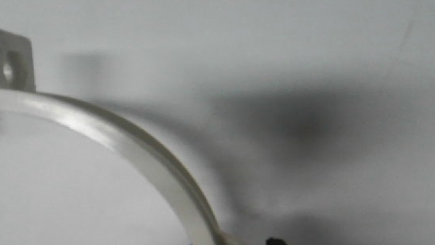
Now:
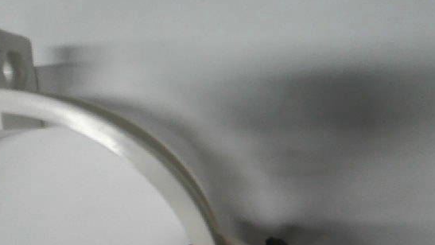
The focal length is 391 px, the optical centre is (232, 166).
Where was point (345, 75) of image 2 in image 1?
[258, 101]
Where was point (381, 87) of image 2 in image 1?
[287, 111]
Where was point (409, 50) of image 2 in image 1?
[310, 81]
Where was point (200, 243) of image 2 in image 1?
moved
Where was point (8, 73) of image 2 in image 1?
moved
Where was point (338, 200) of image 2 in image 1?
[253, 206]
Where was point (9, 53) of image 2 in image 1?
moved
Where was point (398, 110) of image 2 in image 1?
[301, 130]
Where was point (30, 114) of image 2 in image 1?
moved
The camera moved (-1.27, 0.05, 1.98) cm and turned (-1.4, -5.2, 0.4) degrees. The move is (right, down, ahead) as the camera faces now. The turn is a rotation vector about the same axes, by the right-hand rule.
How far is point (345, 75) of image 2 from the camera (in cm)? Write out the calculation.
Same point in image 1: (258, 101)
Lens distortion: small
Without the rotation = (258, 101) rotated by (1.4, 5.2, -0.4) degrees = (294, 90)
Parallax in x = 294 - 345 = -51 px
Pixels from centre = 294 - 232 = 62 px
Depth = (focal length * move right - pixels from centre * move ahead) / parallax = (391 * (-1.27) - 62 * 1.98) / (-51) = (-496.57 - 122.76) / (-51) = -619.33 / (-51) = 12.1 cm
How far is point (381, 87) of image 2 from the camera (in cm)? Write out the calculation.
Same point in image 1: (287, 111)
Lens distortion: small
Without the rotation = (287, 111) rotated by (1.4, 5.2, -0.4) degrees = (324, 100)
Parallax in x = 324 - 381 = -57 px
Pixels from centre = 324 - 232 = 92 px
Depth = (focal length * move right - pixels from centre * move ahead) / parallax = (391 * (-1.27) - 92 * 1.98) / (-57) = (-496.57 - 182.16) / (-57) = -678.73 / (-57) = 11.9 cm
